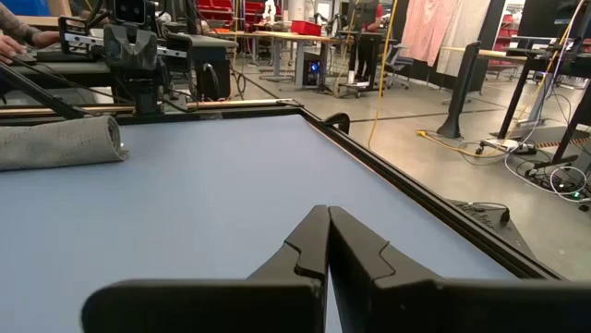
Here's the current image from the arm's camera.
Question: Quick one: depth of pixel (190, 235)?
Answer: 13 in.

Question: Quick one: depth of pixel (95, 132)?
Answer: 18 in.

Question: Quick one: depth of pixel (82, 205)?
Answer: 15 in.

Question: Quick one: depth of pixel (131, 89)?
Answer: 25 in.

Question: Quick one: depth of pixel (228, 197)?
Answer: 16 in.

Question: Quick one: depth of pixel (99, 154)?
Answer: 19 in.

